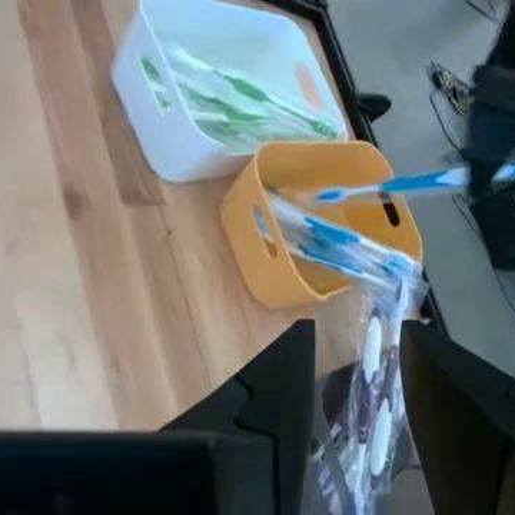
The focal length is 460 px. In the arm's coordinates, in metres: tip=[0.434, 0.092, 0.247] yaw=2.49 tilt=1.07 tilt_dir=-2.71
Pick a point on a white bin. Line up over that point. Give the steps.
White bin: pixel (246, 40)
Spot straight below the gripper: (52, 451)
Error right in the picture ≈ 0.063 m
Error up in the picture ≈ 0.393 m
Picture right, in the arm's axes = (cos(yaw), sin(yaw)) = (cos(2.49), sin(2.49)) = (-0.795, 0.606)
Picture up, in the arm's axes = (-sin(yaw), cos(yaw)) = (-0.606, -0.795)
Move = error right × picture right + error up × picture up = 0.063 × (-0.795, 0.606) + 0.393 × (-0.606, -0.795) = (-0.288, -0.274) m
Goal = tip + move = (0.434, 0.092) + (-0.288, -0.274) = (0.146, -0.182) m
Length of the move = √((-0.288)² + (-0.274)²) = 0.398 m
Lined up before moving (within 0.02 m)? 0.398 ≥ 0.02, so no
